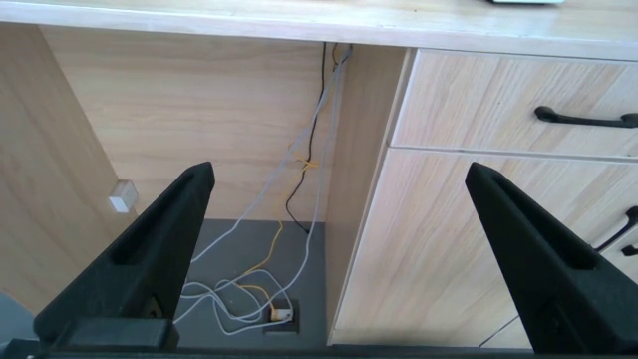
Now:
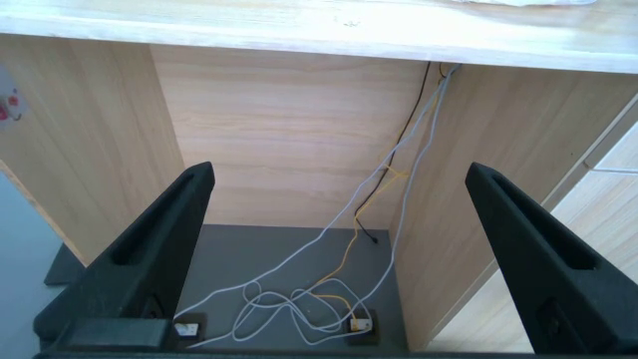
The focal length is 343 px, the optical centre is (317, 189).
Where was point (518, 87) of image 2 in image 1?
[367, 70]
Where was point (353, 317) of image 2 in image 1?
[272, 307]
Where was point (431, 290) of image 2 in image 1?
[335, 279]
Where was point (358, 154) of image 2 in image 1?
[276, 144]
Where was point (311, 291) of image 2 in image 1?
[236, 282]
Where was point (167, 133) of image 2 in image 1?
[78, 122]
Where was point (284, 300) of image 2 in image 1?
[207, 291]
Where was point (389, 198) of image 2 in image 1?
[317, 190]
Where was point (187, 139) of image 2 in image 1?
[104, 129]
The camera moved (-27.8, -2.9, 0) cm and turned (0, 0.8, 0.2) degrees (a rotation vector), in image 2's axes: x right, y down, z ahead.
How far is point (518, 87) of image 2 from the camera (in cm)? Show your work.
In image 1: (367, 70)
Lens distortion: small
Corrected for the turn = (367, 70) rotated by (0, -0.8, -0.2) degrees = (362, 70)
Parallax in x = 362 - 518 = -156 px
Pixels from centre = 362 - 317 = 45 px
Depth = (focal length * move right - pixels from centre * move ahead) / parallax = (343 * (-27.8) - 45 * 0) / (-156) = (-9535.4 - 0) / (-156) = -9535.4 / (-156) = 61.1 cm
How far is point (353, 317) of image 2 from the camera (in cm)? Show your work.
In image 1: (272, 307)
Lens distortion: small
Corrected for the turn = (272, 307) rotated by (0, -0.8, -0.2) degrees = (268, 307)
Parallax in x = 268 - 353 = -85 px
Pixels from centre = 268 - 317 = -49 px
Depth = (focal length * move right - pixels from centre * move ahead) / parallax = (343 * (-27.8) - (-49) * 0) / (-85) = (-9535.4 - 0) / (-85) = -9535.4 / (-85) = 112.2 cm
